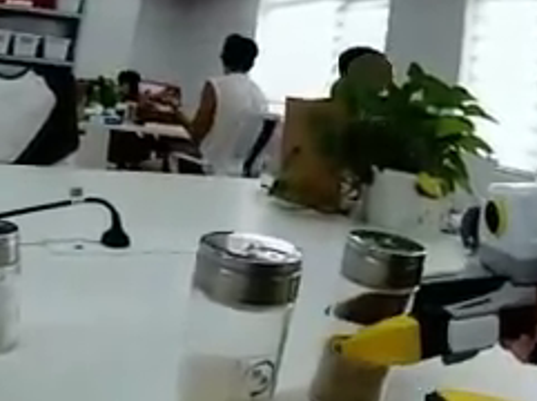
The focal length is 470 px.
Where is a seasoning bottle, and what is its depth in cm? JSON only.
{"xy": [248, 272], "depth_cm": 21.2}
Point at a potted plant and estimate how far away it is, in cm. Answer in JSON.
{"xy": [406, 139], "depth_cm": 90.0}
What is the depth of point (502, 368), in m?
0.362
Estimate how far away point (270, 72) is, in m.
4.144
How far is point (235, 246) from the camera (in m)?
0.228
